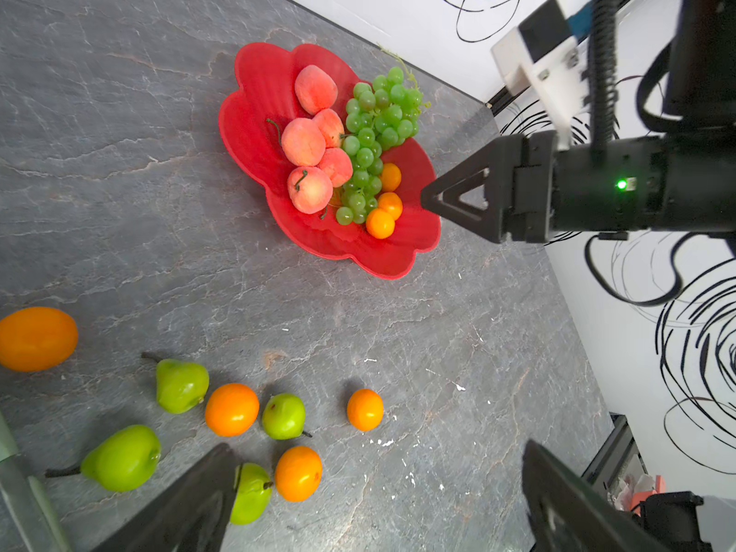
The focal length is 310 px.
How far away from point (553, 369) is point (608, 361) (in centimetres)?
22.2

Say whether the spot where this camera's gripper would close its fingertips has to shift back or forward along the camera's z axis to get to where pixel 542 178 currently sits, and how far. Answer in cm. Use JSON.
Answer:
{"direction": "forward", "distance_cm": 9.4}

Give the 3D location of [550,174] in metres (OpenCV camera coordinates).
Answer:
(0.113, -0.059, 0.188)

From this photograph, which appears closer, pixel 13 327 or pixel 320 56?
pixel 13 327

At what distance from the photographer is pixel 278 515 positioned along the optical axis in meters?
0.225

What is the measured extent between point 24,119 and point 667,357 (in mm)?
901

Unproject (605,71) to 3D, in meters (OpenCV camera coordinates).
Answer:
(0.123, -0.099, 0.156)

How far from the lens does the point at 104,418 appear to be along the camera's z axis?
19.1cm

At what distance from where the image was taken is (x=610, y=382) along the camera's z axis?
63.2cm

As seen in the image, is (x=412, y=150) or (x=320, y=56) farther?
(x=412, y=150)

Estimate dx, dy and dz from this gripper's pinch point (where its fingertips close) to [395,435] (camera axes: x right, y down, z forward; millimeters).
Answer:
(24, 95, 206)

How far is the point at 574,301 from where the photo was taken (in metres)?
0.670

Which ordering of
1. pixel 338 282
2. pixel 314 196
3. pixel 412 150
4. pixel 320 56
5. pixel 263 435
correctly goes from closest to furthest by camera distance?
pixel 263 435 < pixel 314 196 < pixel 338 282 < pixel 320 56 < pixel 412 150

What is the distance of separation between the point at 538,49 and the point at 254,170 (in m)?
0.228

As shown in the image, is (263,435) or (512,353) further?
(512,353)

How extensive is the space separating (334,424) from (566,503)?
0.740 ft

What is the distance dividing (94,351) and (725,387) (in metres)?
0.856

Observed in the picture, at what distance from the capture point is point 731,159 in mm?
159

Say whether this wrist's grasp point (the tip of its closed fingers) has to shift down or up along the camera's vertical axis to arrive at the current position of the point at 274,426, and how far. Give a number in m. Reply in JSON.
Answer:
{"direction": "down", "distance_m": 0.049}

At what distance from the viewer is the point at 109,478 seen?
0.166 metres

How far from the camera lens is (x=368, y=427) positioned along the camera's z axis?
265 millimetres

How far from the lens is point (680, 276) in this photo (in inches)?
21.26

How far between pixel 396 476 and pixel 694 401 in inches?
24.40

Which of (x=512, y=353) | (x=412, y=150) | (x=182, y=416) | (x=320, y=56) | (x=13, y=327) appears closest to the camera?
(x=13, y=327)

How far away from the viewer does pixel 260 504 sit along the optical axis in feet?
0.647

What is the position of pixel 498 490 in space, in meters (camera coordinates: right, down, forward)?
(0.153, 0.235, 0.354)

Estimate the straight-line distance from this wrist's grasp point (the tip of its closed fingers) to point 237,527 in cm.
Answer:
18.2
